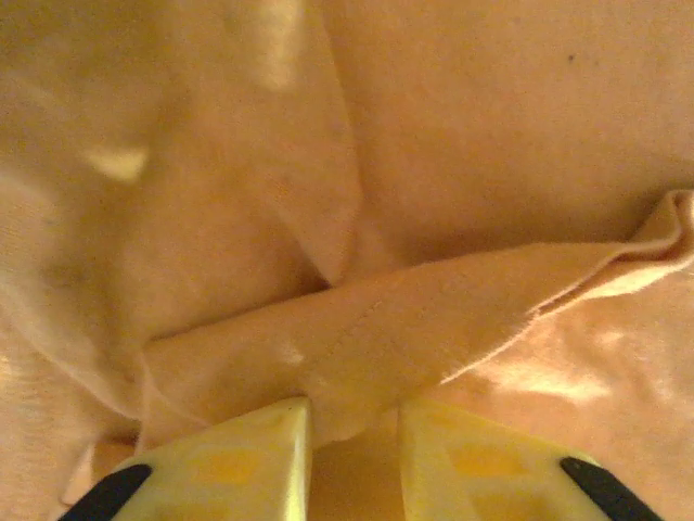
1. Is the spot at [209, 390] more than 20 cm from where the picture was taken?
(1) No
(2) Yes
1
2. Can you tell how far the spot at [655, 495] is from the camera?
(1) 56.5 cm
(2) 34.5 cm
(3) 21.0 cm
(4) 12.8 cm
4
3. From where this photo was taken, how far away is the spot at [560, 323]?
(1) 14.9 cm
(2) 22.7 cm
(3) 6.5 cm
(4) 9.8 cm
4
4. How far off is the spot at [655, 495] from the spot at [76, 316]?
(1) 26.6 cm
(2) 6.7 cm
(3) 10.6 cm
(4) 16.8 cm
4
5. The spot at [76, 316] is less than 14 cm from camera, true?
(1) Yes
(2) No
1
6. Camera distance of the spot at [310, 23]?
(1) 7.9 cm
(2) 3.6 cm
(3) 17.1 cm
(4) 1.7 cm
1
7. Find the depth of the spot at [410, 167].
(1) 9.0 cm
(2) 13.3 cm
1
